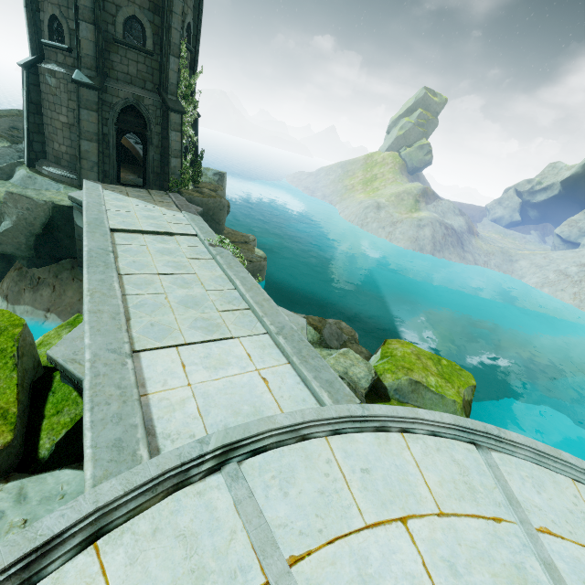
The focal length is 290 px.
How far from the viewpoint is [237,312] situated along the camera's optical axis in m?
7.32

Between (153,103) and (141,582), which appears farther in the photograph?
(153,103)

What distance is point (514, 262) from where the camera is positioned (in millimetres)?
43844

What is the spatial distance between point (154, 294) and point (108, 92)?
11158 mm

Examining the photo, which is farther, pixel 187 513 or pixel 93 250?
pixel 93 250

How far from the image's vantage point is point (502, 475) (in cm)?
489

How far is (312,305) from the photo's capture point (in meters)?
36.1

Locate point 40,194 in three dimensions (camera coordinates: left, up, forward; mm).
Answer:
(10089, 3937, 11719)

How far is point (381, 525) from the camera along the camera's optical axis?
3771 mm

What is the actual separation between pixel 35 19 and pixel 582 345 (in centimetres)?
5051

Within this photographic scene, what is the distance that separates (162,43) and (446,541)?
60.7ft

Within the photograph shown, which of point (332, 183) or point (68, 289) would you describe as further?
point (332, 183)

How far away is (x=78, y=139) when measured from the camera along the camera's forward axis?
12672 millimetres

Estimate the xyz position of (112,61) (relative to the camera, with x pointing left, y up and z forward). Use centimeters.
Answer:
(754, 968, 1227)

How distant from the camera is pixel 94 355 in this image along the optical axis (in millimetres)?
4793

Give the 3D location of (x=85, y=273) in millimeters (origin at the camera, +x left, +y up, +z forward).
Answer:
(4780, 433, 6754)

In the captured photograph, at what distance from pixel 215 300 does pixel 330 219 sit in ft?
160

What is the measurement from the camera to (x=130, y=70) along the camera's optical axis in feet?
41.5

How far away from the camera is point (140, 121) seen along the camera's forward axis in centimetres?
1377

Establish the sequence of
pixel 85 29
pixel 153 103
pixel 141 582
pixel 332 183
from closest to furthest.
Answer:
1. pixel 141 582
2. pixel 85 29
3. pixel 153 103
4. pixel 332 183

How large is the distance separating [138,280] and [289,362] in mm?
4436

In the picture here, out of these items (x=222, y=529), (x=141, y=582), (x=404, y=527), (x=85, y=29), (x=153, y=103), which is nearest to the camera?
(x=141, y=582)

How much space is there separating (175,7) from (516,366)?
37.2 meters
